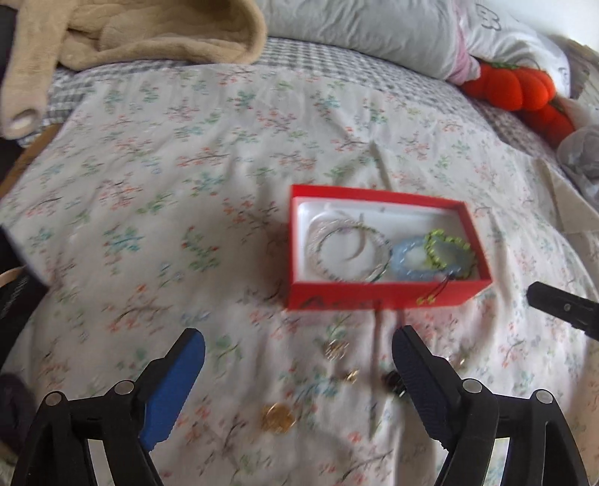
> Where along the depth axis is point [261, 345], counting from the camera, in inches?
8.2 in.
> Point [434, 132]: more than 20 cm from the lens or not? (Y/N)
Y.
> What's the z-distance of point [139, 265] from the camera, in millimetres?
221 mm.
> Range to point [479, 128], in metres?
0.435 m.
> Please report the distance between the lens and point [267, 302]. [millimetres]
228 mm.
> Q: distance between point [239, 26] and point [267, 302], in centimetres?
51.3 cm.
